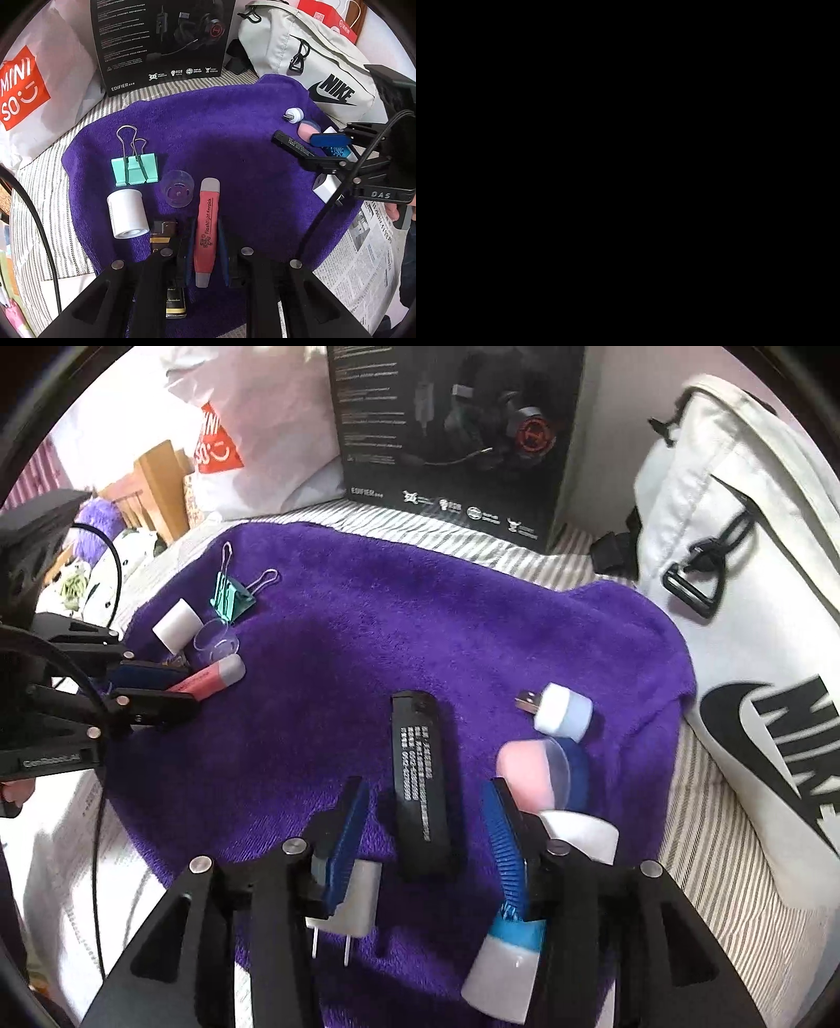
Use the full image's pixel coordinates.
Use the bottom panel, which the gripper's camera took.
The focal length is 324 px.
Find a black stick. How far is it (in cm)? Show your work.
Position in the image: (420, 782)
Edge pixels: (393, 787), (444, 781)
Apparent span = sqrt((444 - 393)**2 + (787 - 781)**2) = 51 px
Actual span ~ 2.1 cm
Distance from the camera = focal length * actual span / apparent span = 324 * 2.1 / 51 = 13.3 cm
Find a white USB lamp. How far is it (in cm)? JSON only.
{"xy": [564, 710], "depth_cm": 13.0}
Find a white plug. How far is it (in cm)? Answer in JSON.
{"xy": [356, 897], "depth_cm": 9.1}
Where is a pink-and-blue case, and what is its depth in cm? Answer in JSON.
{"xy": [536, 771], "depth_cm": 11.9}
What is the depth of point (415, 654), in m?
0.173
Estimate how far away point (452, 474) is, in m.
0.212
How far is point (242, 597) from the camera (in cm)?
18.7
